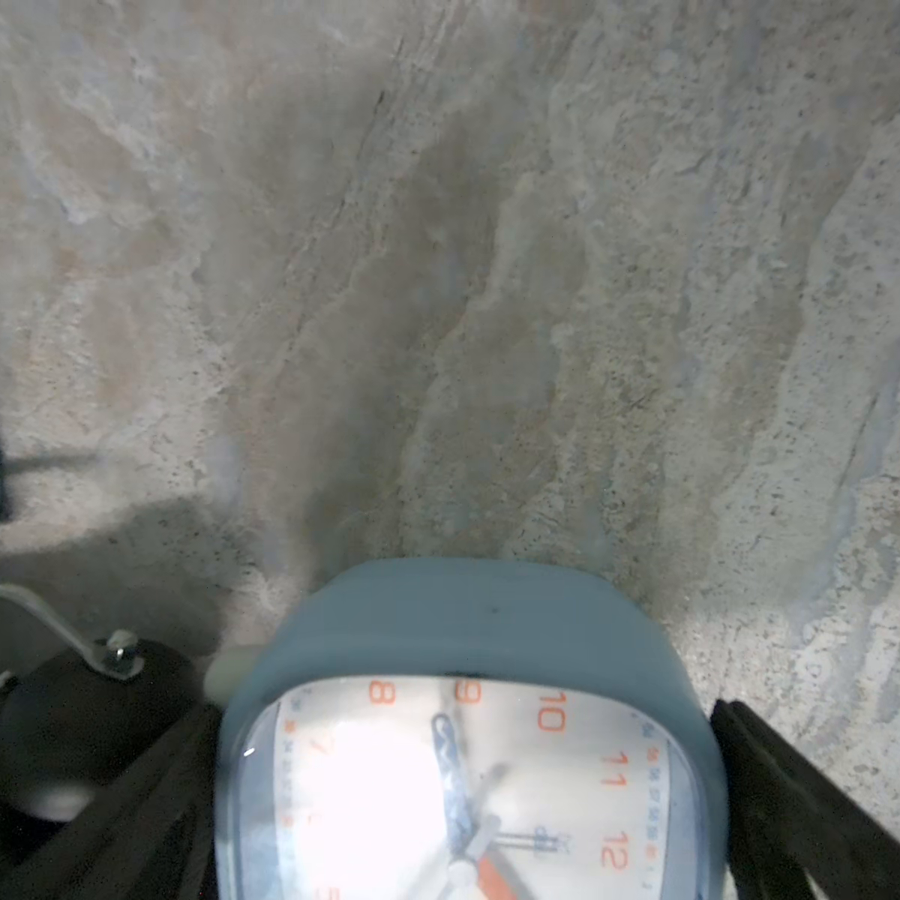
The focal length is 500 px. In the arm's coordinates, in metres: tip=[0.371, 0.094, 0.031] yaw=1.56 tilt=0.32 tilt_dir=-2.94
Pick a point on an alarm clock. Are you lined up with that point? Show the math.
Alarm clock: pixel (464, 747)
Spot straight below the gripper: (460, 733)
Error right in the image ≈ 0.002 m
Error up in the image ≈ 0.007 m, ignoring height (the point only appears below the landing spot because of the viewpoint)
Image right, in the arm's axes = (cos(yaw), sin(yaw)) = (cos(1.56), sin(1.56)) = (0.011, 1.000)
Image up, in the arm's axes = (-sin(yaw), cos(yaw)) = (-1.000, 0.011)
Move = error right × image right + error up × image up = 0.002 × (0.011, 1.000) + 0.007 × (-1.000, 0.011) = (-0.007, 0.002) m
Target = tip + move = (0.371, 0.094) + (-0.007, 0.002) = (0.364, 0.096) m
Length of the move = √((-0.007)² + 0.002²) = 0.007 m
Lined up (within 0.02 m)? 0.007 < 0.02, so yes
